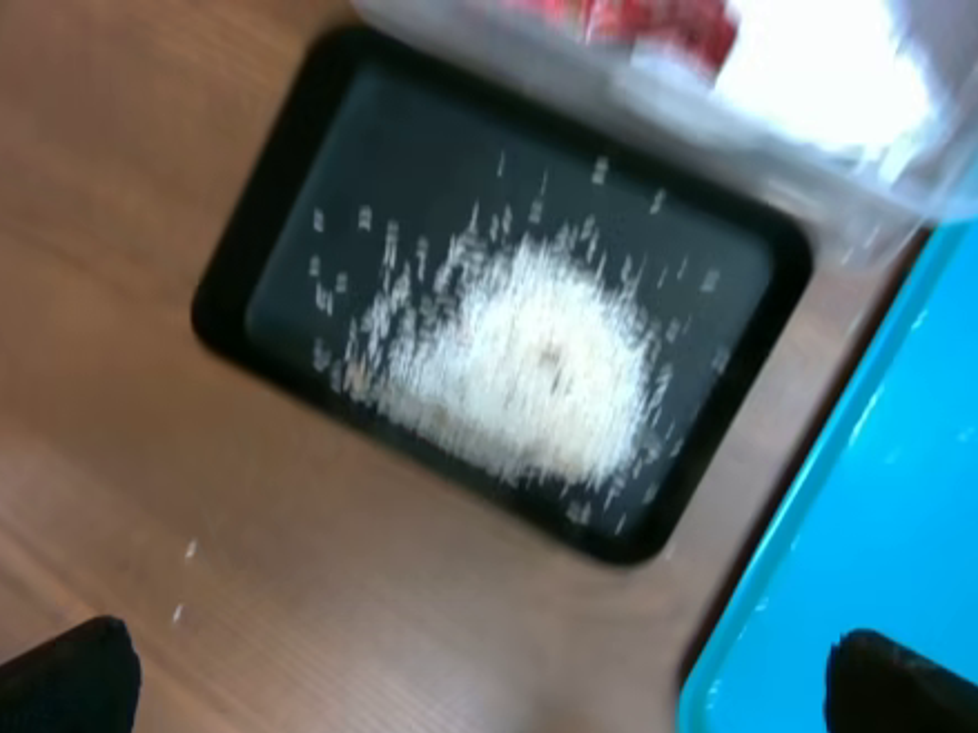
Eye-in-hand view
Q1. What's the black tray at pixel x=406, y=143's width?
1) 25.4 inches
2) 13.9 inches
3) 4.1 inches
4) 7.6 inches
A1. 4

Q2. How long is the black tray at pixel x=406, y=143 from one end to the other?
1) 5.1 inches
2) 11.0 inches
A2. 2

